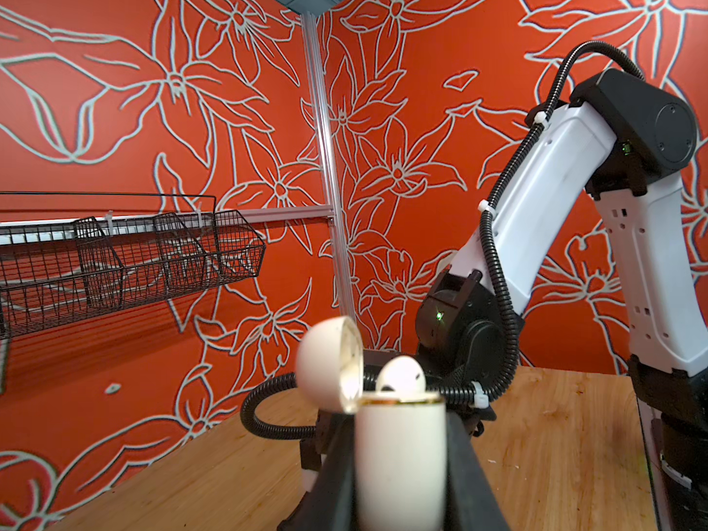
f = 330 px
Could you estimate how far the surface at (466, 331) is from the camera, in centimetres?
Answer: 24.1 cm.
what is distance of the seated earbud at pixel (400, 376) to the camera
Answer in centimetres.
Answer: 8.0 cm.
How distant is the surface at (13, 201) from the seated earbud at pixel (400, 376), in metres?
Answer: 0.678 m.
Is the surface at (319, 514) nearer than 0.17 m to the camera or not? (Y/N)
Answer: Y.
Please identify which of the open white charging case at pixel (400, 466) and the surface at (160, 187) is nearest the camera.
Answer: The open white charging case at pixel (400, 466).
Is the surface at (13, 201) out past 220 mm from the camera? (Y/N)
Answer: Y.
